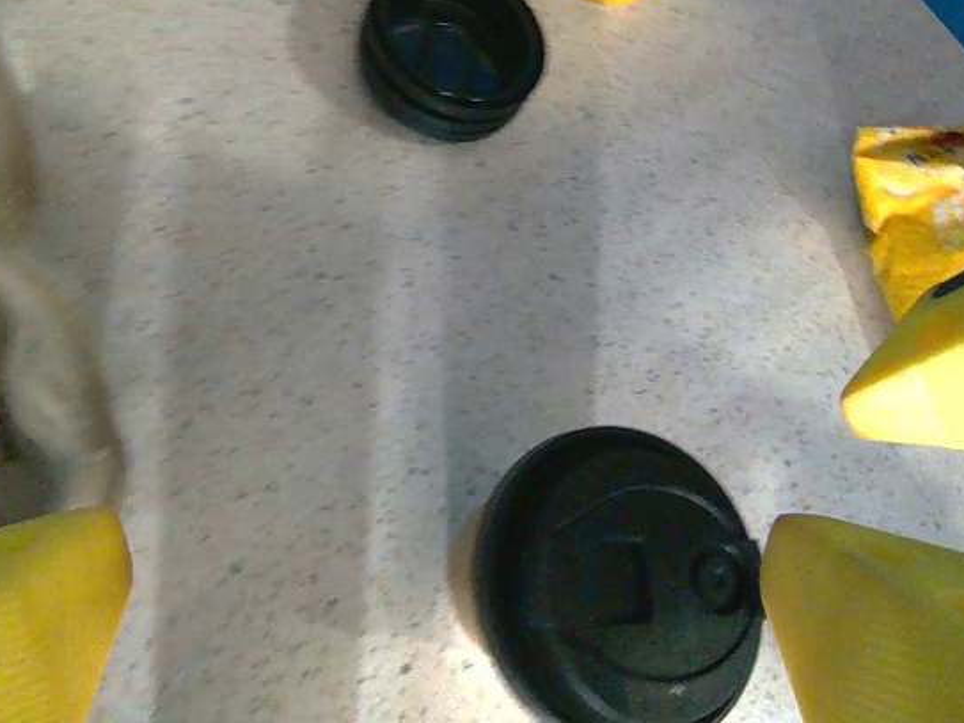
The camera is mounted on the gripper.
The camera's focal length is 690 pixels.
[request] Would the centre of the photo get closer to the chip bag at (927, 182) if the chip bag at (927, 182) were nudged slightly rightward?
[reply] No
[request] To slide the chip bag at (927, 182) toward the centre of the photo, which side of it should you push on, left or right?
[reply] Right
